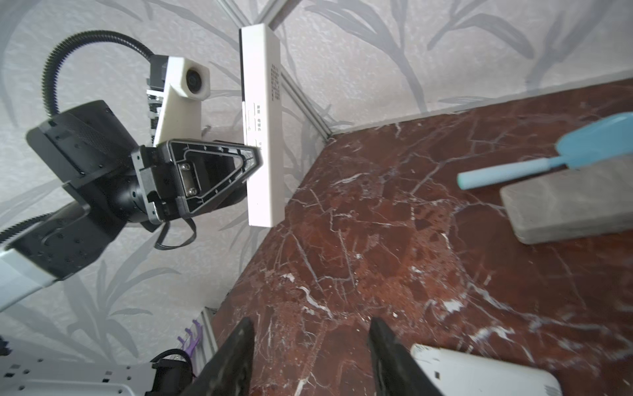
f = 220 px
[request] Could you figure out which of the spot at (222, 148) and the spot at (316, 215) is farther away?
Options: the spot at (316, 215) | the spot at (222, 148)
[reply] the spot at (316, 215)
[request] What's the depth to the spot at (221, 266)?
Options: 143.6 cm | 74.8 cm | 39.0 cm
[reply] 74.8 cm
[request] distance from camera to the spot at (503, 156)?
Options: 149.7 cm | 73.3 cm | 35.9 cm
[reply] 35.9 cm
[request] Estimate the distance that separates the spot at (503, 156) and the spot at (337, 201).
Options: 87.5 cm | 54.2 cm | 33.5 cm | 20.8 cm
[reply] 33.5 cm
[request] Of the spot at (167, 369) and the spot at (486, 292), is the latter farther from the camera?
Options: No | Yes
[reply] No
